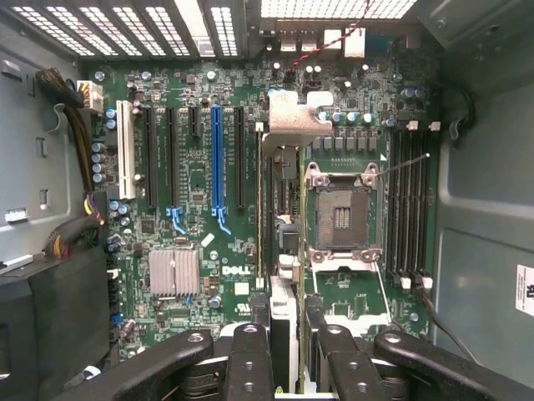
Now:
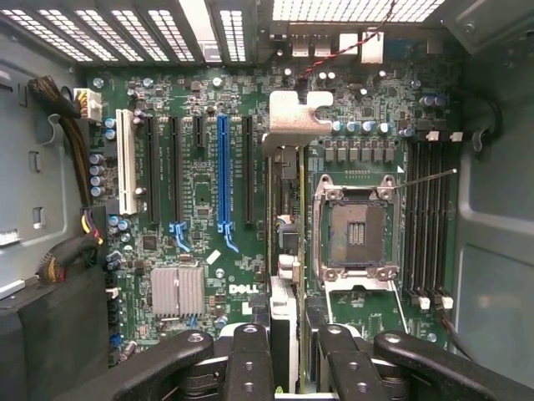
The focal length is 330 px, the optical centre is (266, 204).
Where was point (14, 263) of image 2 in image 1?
[23, 239]
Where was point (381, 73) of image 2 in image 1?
[364, 66]
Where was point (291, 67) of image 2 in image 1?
[280, 61]
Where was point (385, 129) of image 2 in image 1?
[368, 120]
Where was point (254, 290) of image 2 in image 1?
[245, 271]
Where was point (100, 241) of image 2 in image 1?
[101, 222]
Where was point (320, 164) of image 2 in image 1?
[308, 153]
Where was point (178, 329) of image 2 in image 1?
[175, 308]
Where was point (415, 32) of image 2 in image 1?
[396, 28]
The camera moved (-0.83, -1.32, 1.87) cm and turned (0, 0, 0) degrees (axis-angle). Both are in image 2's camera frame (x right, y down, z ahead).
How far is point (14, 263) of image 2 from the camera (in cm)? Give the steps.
Match in image 1: (23, 239)
Lens distortion: small
With the camera's turn undone = (23, 239) rotated by (0, 0, 0) degrees = (23, 239)
Shift in y = 239 - 263 = -24 px
Pixels from centre = 239 - 204 = 35 px
Depth = (focal length × move down - pixels from centre × move ahead) / shift = (330 × (-1.32) - 35 × 1.87) / (-24) = (-435.6 - 65.45) / (-24) = -501.05 / (-24) = 20.9 cm
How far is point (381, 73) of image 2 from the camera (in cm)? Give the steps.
Match in image 1: (364, 66)
Lens distortion: small
With the camera's turn undone = (364, 66) rotated by (0, 0, 0) degrees = (364, 66)
Shift in x = 364 - 381 = -17 px
Pixels from centre = 364 - 266 = 98 px
Depth = (focal length × move right - pixels from centre × move ahead) / shift = (330 × (-0.83) - 98 × 1.87) / (-17) = (-273.9 - 183.26) / (-17) = -457.16 / (-17) = 26.9 cm
